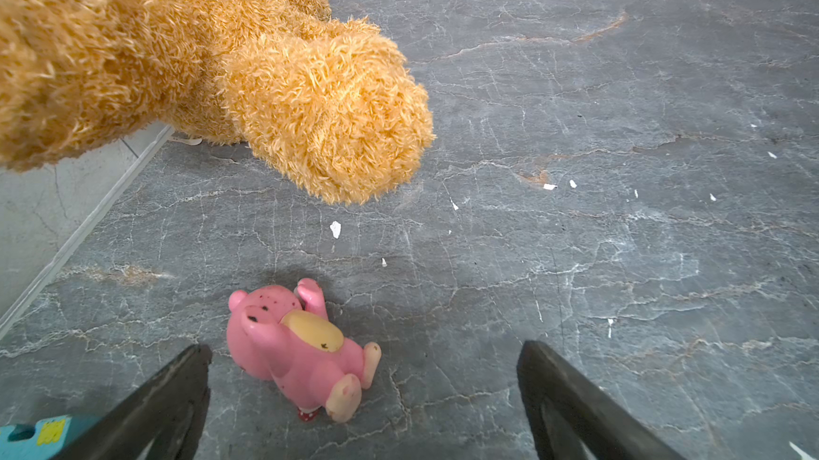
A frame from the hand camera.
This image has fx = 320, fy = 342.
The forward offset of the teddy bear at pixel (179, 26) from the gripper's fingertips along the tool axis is 10 cm.
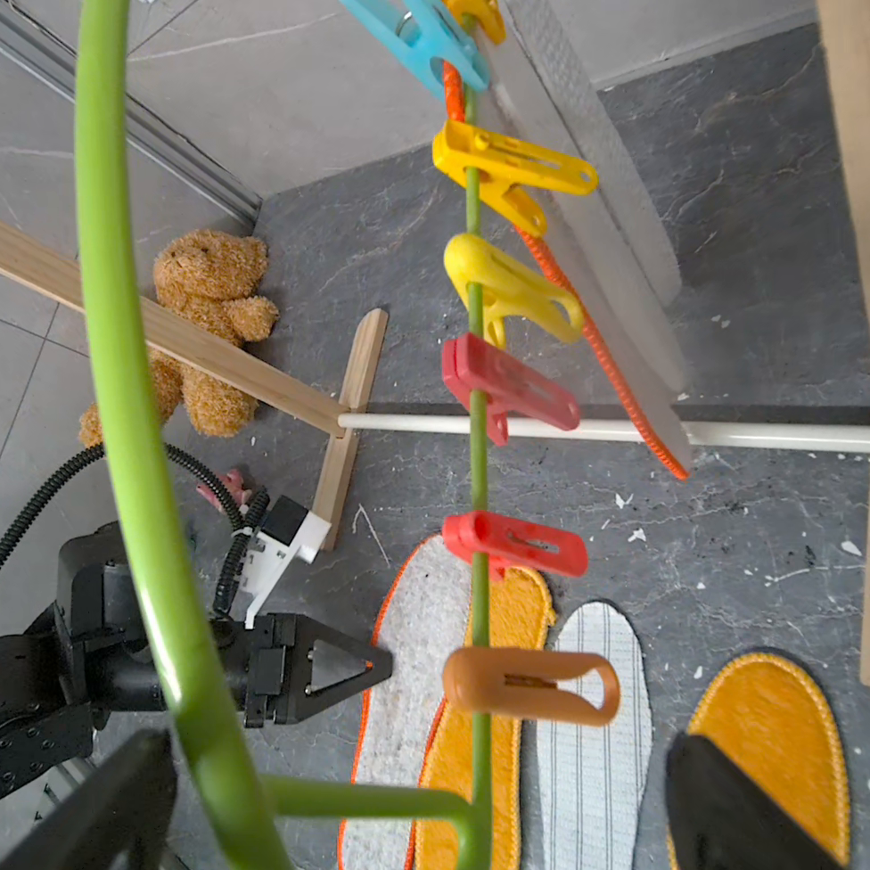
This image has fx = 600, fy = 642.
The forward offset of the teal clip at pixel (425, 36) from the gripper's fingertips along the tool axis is 16 cm.
